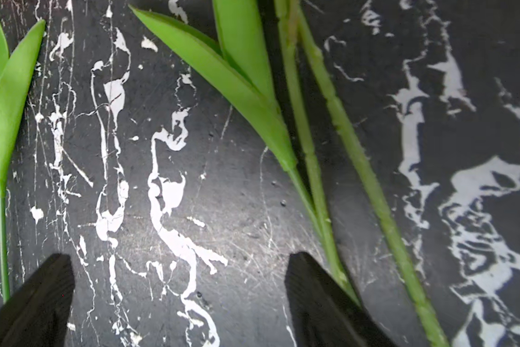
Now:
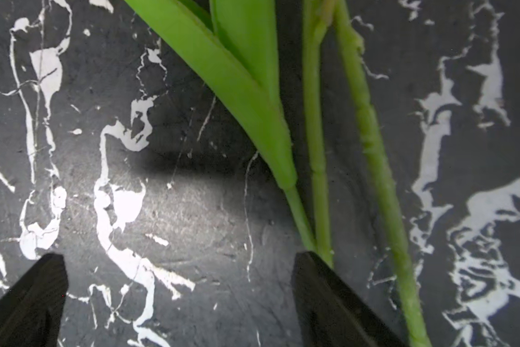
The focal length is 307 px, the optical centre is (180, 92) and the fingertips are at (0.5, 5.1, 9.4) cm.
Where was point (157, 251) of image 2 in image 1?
[196, 231]
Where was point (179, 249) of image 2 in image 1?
[213, 229]
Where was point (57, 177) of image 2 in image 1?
[122, 173]
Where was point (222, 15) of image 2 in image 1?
[227, 45]
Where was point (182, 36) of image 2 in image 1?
[202, 63]
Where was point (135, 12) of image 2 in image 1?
[171, 50]
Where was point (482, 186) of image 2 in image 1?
[462, 164]
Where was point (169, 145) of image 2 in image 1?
[201, 144]
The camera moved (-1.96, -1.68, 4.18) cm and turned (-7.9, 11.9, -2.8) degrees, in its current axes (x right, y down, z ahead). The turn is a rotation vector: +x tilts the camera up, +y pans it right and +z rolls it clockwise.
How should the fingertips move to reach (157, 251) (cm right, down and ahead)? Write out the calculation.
In image 1: (196, 231)
Lens distortion: small
Corrected for the turn = (196, 231) rotated by (7.9, -11.9, 2.8) degrees = (127, 183)
Disparity in y = 183 − 251 = -68 px
Pixels from centre = 183 − 92 = 91 px
Depth = (focal length × move down − pixels from centre × move ahead) / disparity = (307 × (-1.68) − 91 × 4.18) / (-68) = (-515.76 − 380.38) / (-68) = -896.14 / (-68) = 13.2 cm
Right of the camera ≈ -1.0 cm
Down from the camera ≈ 6.4 cm
Offset = (right, down, depth) − fingertips = (-1.0, 6.4, 13.2) − (0.5, 5.1, 9.4) = (-1.5, 1.3, 3.8) cm
Between the fingers? no
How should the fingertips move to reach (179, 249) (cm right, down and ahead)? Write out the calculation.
In image 1: (213, 229)
Lens distortion: small
Corrected for the turn = (213, 229) rotated by (7.9, -11.9, 2.8) degrees = (143, 181)
Disparity in y = 181 − 249 = -68 px
Pixels from centre = 181 − 92 = 89 px
Depth = (focal length × move down − pixels from centre × move ahead) / disparity = (307 × (-1.68) − 89 × 4.18) / (-68) = (-515.76 − 372.02) / (-68) = -887.78 / (-68) = 13.1 cm
Right of the camera ≈ 0.0 cm
Down from the camera ≈ 6.2 cm
Offset = (right, down, depth) − fingertips = (0.0, 6.2, 13.1) − (0.5, 5.1, 9.4) = (-0.5, 1.1, 3.7) cm
Between the fingers? no
